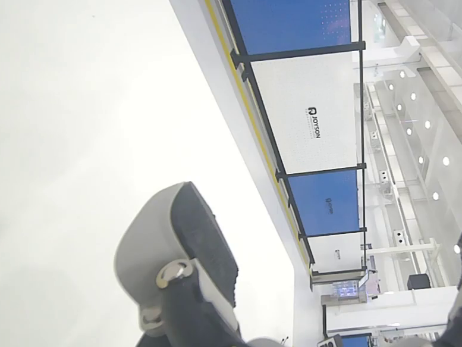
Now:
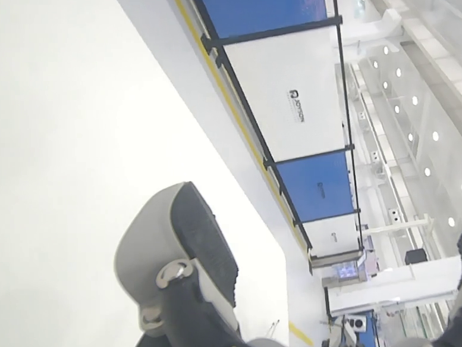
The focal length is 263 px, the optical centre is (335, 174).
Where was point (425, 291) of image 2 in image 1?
[425, 320]
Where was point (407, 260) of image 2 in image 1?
[409, 285]
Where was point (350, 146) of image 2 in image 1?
[362, 165]
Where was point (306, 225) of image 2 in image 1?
[311, 239]
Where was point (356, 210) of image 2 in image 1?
[362, 229]
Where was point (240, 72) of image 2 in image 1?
[263, 87]
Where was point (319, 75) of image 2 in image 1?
[337, 95]
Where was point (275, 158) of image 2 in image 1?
[287, 171]
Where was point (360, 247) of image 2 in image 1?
[362, 267]
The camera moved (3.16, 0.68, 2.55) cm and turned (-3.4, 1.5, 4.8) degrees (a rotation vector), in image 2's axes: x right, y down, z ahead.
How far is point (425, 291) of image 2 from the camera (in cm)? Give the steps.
In image 1: (425, 320)
Lens distortion: small
Without the rotation = (425, 320) rotated by (3.4, -1.5, -4.8) degrees = (426, 292)
Disparity in x = 426 − 425 = 1 px, too small to triangulate
Depth by eye ≈ 343.2 cm
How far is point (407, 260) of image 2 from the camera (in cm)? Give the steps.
In image 1: (409, 285)
Lens distortion: small
Without the rotation = (409, 285) rotated by (3.4, -1.5, -4.8) degrees = (408, 260)
Disparity in x = 408 − 407 = 1 px, too small to triangulate
Depth by eye ≈ 389.6 cm
